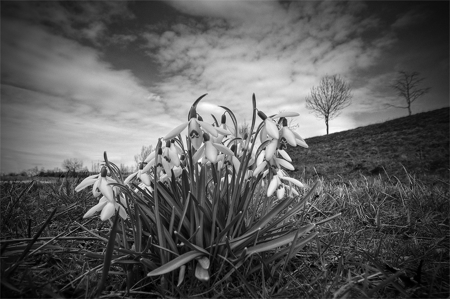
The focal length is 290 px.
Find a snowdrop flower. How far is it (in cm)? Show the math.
Position in the image: (196, 129)
Endpoints: (165, 135), (230, 132)
Size in the image = √((230 - 165)² + (135 - 132)²) = 65 px
Physical size ≈ 4.7 cm
Distance from the camera = focal length × physical size / size in the image = 290 × 4.7 / 65 = 21.0 cm
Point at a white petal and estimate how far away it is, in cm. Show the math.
Position in the image: (286, 115)
Endpoints: (271, 117), (299, 114)
Size in the image = √((299 - 271)² + (117 - 114)²) = 28 px
Physical size ≈ 2.1 cm
Distance from the camera = focal length × physical size / size in the image = 290 × 2.1 / 28 = 21.8 cm
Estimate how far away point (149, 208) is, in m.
0.249
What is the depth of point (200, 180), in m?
0.236
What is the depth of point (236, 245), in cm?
22.6
